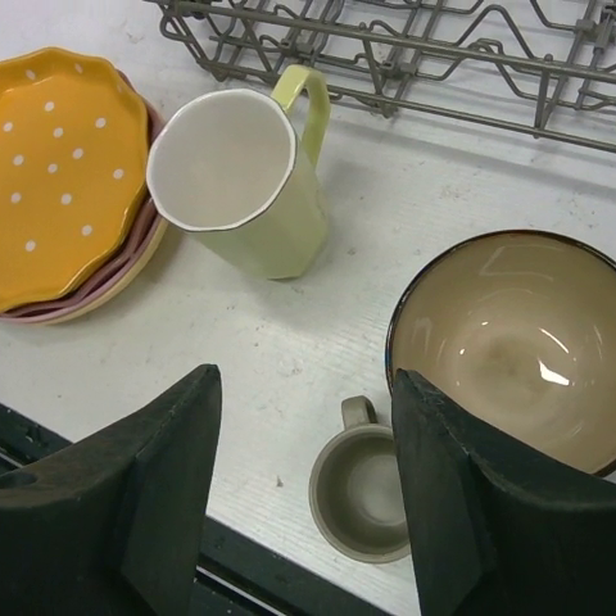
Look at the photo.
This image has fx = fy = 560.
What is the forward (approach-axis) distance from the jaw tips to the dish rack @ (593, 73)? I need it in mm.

196 millimetres

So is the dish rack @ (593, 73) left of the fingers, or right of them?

Right

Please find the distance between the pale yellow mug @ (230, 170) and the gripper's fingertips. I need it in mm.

201 millimetres

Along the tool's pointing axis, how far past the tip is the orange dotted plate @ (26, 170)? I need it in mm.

250 millimetres

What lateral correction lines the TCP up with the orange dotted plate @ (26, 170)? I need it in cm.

Left by 20.5 centimetres

